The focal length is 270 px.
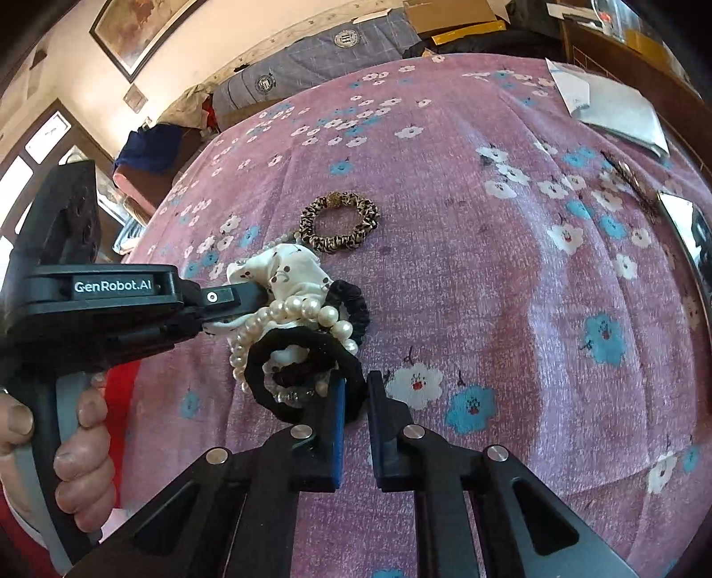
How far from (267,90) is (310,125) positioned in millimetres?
1409

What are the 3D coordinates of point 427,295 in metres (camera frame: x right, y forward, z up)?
(0.040, 0.141, 0.006)

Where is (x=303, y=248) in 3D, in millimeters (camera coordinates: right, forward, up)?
(-28, 154, 34)

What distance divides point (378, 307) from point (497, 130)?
7.71 inches

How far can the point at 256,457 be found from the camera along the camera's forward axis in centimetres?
6.7

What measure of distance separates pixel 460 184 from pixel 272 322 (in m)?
0.152

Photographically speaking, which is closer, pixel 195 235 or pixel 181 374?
pixel 181 374

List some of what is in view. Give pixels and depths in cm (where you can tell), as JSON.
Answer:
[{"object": "black scrunchie", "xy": [303, 351], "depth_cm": 12.4}, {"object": "pearl bracelet", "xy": [303, 311]}]

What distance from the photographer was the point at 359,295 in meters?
0.145

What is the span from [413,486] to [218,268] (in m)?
0.233

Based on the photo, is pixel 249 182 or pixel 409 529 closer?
pixel 409 529

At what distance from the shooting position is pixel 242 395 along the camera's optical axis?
15.6 centimetres

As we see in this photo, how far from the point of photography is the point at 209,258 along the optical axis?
0.245 metres

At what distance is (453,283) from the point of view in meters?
0.138

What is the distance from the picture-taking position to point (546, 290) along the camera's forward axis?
11.4cm

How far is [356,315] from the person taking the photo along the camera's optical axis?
140 millimetres

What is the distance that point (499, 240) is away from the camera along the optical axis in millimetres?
137

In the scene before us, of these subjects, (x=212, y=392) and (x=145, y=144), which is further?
(x=145, y=144)
